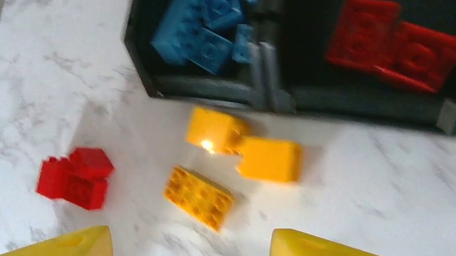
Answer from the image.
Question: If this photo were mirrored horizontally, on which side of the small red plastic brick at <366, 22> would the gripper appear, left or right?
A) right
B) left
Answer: A

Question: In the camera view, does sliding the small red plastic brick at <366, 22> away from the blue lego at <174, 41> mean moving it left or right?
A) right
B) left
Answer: A

